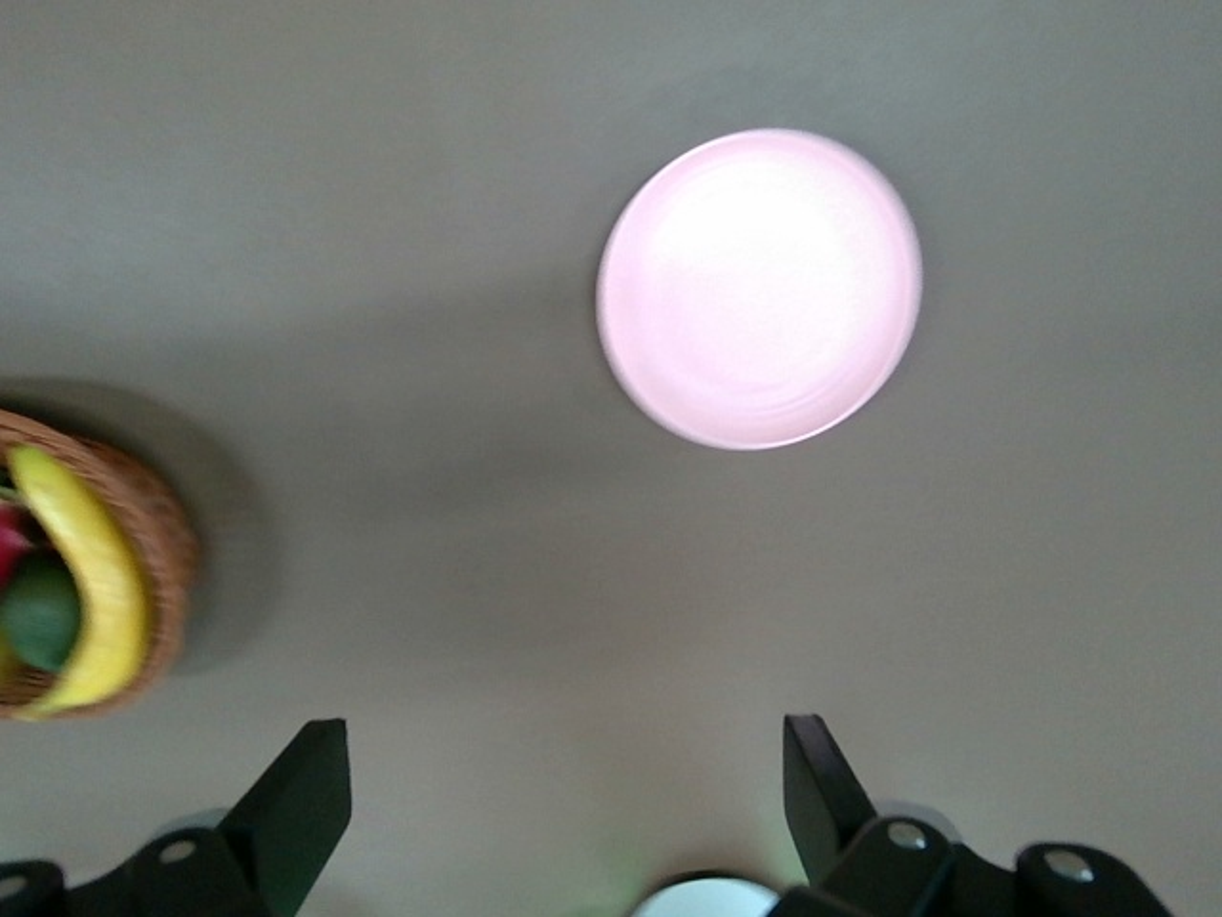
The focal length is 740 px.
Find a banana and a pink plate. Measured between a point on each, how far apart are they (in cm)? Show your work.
Banana: at (96, 549), depth ≈ 49.9 cm
Pink plate: at (760, 276), depth ≈ 47.7 cm
Offset across the image ≈ 48.3 cm
Depth offset = 49.9 − 47.7 = 2.2 cm
Straight-line distance = √(offset across the image² + depth offset²) = √(48.3² + 2.2²) = 48.4 cm
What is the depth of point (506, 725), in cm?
61.7
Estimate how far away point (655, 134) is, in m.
0.46
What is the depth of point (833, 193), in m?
0.46
